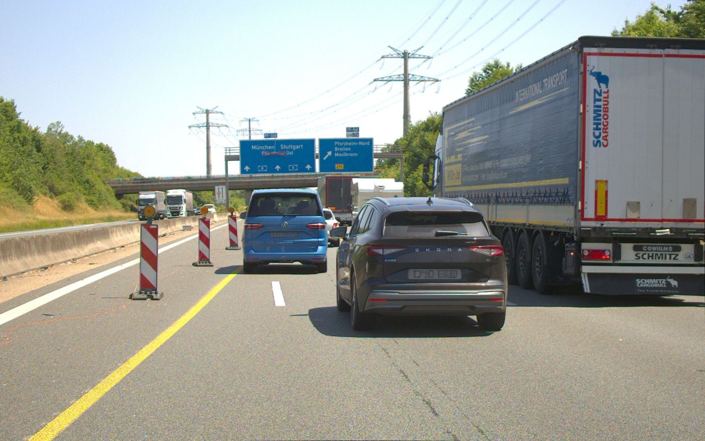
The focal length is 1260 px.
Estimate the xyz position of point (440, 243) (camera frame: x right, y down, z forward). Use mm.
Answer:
(1006, 300, 13954)

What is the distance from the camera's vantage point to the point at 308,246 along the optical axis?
27210mm

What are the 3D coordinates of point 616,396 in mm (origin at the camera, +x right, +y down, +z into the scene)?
(2120, 1427, 10013)

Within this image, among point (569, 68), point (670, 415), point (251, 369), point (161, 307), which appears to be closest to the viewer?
point (670, 415)

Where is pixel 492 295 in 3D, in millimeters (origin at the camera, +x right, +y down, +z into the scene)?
(1573, 869, 13919)

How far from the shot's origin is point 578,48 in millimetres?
18283

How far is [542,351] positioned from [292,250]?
1452 cm

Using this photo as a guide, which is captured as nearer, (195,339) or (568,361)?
(568,361)

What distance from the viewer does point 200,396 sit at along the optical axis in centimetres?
990

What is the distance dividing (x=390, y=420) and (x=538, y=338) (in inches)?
225

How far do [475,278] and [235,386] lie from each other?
13.8 feet

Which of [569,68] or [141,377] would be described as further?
[569,68]

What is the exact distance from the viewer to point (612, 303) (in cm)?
1915

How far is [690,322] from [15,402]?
10.1 meters

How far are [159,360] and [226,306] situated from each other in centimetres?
621

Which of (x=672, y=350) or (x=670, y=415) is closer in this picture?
(x=670, y=415)

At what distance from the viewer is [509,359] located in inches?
486

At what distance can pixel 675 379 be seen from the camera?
11.0 m

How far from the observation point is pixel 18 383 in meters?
10.5

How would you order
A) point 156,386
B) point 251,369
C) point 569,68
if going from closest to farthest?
point 156,386
point 251,369
point 569,68

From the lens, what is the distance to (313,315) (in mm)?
17023

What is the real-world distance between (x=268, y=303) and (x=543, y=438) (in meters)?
11.2

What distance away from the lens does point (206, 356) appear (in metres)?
12.4
